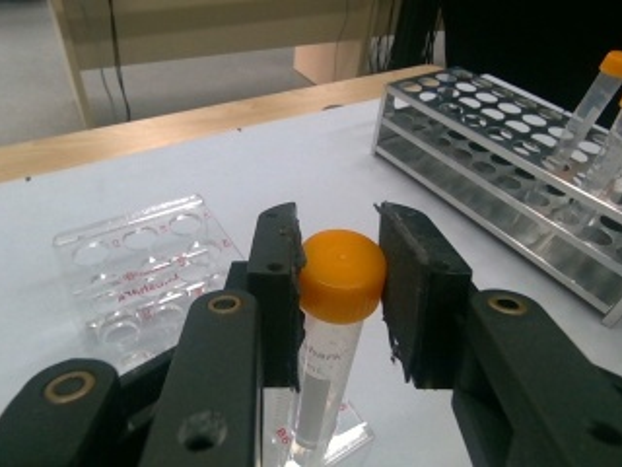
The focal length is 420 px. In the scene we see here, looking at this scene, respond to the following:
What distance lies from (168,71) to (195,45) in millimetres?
823

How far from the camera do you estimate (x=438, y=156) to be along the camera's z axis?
0.355 m

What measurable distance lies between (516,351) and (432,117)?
1.133 ft

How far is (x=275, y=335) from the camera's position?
0.080m

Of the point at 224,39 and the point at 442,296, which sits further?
the point at 224,39

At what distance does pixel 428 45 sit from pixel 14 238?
58.50 inches

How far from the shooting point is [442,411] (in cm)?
23.1

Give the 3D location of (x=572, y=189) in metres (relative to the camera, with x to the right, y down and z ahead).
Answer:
(0.167, -0.028, 0.274)

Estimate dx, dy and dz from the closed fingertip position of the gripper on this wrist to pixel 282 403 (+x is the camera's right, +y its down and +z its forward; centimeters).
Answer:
(-1.5, 5.2, 2.2)

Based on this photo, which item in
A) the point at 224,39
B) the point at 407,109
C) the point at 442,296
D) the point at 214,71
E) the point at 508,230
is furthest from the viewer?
the point at 214,71

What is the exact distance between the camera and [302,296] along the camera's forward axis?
0.326 feet

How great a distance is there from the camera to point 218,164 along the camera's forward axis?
385mm

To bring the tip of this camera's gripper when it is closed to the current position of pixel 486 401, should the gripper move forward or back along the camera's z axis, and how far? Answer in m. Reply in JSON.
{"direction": "back", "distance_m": 0.039}

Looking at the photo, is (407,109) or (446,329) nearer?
(446,329)

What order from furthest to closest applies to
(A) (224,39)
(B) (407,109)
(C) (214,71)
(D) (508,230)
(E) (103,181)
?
1. (C) (214,71)
2. (A) (224,39)
3. (B) (407,109)
4. (E) (103,181)
5. (D) (508,230)

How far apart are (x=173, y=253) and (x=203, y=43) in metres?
1.470

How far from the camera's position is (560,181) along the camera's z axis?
0.279m

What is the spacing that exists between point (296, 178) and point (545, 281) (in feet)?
0.701

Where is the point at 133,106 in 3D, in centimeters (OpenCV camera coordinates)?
(-79.8, -57.1, 185.9)

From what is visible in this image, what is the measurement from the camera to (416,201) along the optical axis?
0.370m

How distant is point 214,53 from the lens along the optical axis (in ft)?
4.955

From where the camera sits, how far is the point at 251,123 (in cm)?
48.6

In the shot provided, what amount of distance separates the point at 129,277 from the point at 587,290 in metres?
0.287

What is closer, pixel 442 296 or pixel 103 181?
pixel 442 296

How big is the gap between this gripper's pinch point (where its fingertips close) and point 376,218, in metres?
0.243

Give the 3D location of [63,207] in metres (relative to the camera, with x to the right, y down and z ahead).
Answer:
(-0.195, -0.021, 0.324)

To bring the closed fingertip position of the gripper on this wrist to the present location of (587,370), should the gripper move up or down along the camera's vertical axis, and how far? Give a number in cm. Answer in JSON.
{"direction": "down", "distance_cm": 1.6}
